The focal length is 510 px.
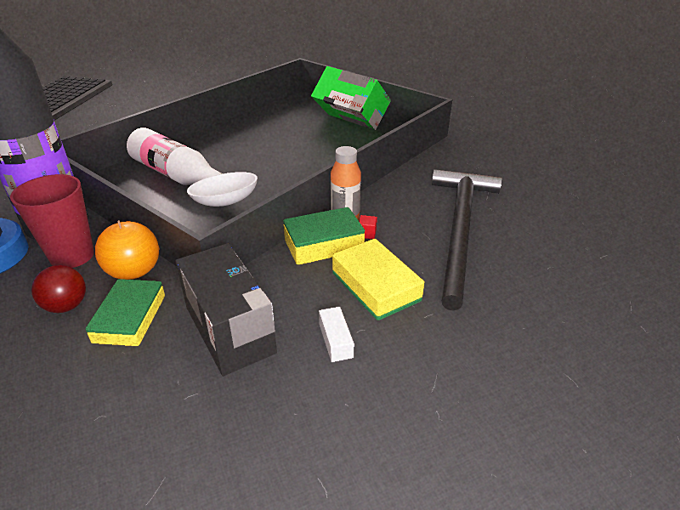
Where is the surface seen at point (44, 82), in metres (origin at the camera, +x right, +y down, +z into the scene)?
(-0.729, -0.427, 1.260)

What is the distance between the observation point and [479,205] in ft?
2.677

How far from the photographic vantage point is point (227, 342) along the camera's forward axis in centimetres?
51.8

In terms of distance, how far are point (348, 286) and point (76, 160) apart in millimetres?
537

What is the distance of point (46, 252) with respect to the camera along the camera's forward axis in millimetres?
668

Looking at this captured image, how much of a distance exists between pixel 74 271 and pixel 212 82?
0.797m

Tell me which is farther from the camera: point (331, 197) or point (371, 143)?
point (371, 143)

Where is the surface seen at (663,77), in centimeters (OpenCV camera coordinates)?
(82.8, -45.4, 130.6)

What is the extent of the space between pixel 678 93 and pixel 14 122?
1.361m

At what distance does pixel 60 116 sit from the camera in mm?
1087

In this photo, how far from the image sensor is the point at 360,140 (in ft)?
3.268

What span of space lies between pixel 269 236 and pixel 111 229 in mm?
201

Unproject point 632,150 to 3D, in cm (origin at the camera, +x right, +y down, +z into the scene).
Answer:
(55.9, -19.9, 97.3)

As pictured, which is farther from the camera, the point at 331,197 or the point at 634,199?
the point at 634,199

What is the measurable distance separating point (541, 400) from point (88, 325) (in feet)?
1.611

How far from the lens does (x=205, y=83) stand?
4.119ft

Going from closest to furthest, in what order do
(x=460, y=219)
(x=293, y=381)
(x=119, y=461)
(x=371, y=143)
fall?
(x=119, y=461)
(x=293, y=381)
(x=460, y=219)
(x=371, y=143)

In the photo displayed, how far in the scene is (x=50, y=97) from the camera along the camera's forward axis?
3.722 feet

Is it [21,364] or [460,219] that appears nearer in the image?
[21,364]

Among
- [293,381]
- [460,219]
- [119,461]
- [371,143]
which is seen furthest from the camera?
[371,143]

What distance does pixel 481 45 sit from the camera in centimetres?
152.9

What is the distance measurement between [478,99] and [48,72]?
3.571 feet

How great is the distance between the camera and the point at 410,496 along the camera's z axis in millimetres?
440
